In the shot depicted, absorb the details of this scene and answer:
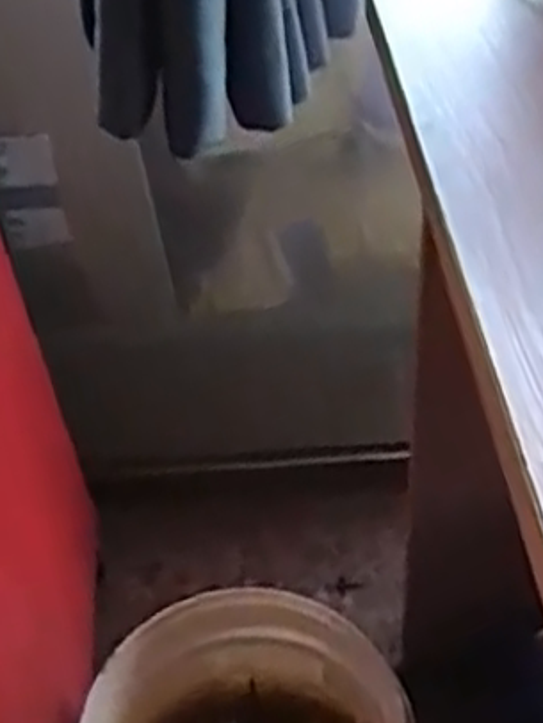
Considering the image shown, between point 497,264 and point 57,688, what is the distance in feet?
3.056

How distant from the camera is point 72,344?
4.337 ft

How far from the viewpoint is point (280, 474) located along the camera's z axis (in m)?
1.285

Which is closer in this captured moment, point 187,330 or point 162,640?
point 162,640

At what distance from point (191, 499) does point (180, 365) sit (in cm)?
15.5

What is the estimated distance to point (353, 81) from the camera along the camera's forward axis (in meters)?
1.143

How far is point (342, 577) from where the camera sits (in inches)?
49.83

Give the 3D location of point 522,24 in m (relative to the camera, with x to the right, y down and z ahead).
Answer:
(0.135, -0.181, 0.633)

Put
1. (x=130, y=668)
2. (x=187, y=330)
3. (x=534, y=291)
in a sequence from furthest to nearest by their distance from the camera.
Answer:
(x=187, y=330)
(x=130, y=668)
(x=534, y=291)

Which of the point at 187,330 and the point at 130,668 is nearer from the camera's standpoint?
the point at 130,668

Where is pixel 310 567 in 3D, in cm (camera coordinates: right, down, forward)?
(4.2, 22.4, 126.4)

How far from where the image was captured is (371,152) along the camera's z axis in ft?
4.132

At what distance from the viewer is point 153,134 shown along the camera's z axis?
121.4cm

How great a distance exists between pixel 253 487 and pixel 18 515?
255 mm

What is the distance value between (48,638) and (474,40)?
0.865m

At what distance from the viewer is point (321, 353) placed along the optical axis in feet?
4.435

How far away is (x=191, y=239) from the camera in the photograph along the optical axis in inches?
55.98

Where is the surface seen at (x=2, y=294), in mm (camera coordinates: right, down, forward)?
(-234, -58, 1012)

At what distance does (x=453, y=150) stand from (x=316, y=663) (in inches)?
23.77

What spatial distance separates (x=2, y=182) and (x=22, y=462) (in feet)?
0.925

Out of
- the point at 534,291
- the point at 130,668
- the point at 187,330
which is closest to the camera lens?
the point at 534,291

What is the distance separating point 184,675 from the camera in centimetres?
104.4
